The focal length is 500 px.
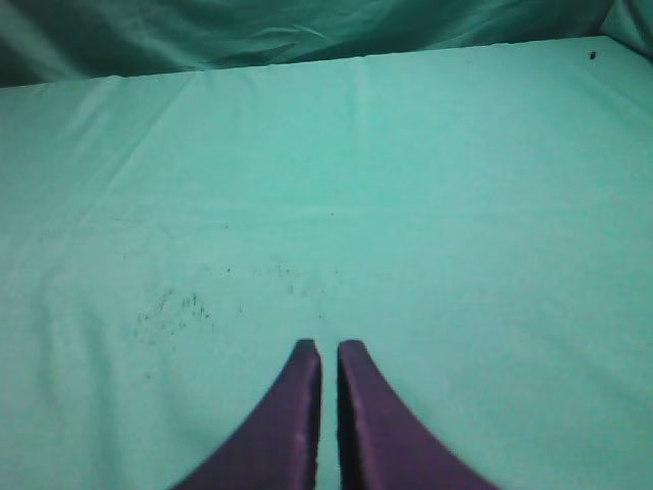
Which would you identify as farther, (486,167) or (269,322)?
(486,167)

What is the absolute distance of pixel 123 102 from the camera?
636mm

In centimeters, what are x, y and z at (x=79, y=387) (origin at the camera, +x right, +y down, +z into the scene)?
(-14.4, 9.3, 29.1)

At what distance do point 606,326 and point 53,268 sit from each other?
14.82 inches

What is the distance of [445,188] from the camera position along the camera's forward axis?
15.49 inches

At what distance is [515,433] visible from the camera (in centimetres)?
23.4

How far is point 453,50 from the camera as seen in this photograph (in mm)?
614

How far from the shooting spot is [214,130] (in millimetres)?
535

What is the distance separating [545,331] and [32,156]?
1.750 feet

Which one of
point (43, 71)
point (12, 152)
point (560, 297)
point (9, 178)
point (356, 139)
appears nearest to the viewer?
point (560, 297)

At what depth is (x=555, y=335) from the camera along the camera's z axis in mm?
273

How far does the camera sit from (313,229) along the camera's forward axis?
377 millimetres

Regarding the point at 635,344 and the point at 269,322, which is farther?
the point at 269,322

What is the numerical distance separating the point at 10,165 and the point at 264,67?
318 millimetres

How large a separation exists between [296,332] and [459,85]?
35.6 centimetres

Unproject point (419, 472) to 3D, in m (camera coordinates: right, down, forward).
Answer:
(0.012, 0.032, 0.066)

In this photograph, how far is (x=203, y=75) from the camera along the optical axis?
0.672 m

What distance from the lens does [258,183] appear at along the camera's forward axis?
44.0 centimetres

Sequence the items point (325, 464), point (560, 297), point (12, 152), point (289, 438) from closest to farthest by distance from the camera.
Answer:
point (289, 438)
point (325, 464)
point (560, 297)
point (12, 152)

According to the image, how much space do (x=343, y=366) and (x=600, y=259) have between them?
0.881ft

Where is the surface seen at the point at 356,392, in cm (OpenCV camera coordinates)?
(0.5, 2.9, 8.9)

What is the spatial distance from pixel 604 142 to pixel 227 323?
1.081 feet

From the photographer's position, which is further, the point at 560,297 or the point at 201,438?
the point at 560,297
